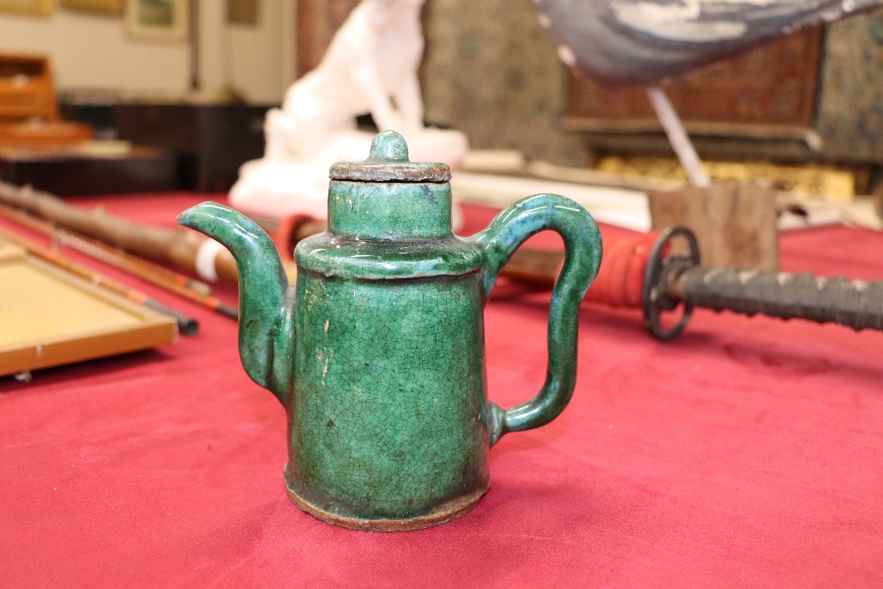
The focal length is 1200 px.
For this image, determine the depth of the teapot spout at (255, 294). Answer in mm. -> 545 mm
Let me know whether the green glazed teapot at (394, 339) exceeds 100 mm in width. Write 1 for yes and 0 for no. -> 1
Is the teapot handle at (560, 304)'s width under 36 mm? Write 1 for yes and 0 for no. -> 0
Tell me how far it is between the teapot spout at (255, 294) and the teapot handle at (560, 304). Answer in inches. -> 5.5 in
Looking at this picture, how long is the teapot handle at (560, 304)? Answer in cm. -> 10.7 cm
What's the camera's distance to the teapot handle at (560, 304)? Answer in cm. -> 55.8 cm
